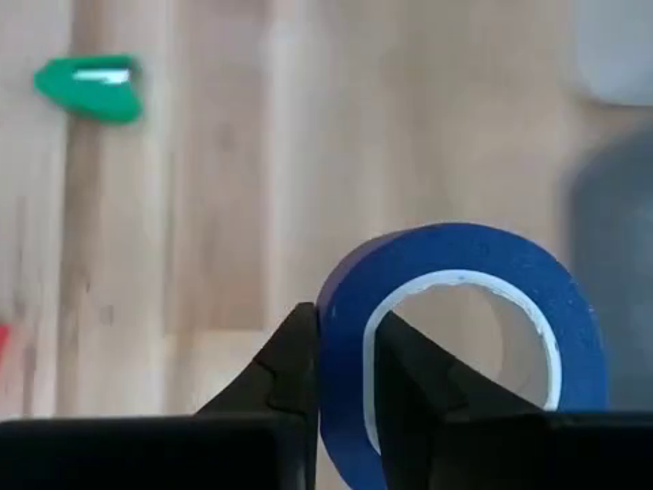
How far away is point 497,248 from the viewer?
0.093m

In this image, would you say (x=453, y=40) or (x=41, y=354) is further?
(x=453, y=40)

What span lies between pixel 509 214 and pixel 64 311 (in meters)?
0.198

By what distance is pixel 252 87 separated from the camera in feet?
0.628

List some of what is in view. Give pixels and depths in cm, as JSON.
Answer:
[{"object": "blue tape roll", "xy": [459, 342], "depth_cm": 19.4}]

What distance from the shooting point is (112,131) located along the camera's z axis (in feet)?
0.604

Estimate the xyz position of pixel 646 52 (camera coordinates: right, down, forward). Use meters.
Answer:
(0.146, -0.088, 0.207)

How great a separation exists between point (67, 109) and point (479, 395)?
19.6 cm

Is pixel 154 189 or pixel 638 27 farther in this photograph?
pixel 638 27

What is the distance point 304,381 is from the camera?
67mm

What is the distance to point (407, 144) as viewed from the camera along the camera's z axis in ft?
0.646

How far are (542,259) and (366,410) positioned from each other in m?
0.048

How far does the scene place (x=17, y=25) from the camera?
0.598 ft

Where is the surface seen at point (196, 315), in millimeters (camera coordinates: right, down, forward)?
(-56, 30, 184)

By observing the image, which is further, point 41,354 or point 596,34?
point 596,34

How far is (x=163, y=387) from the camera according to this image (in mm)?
182

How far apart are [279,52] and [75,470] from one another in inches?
7.46

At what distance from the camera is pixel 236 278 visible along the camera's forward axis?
0.187 meters
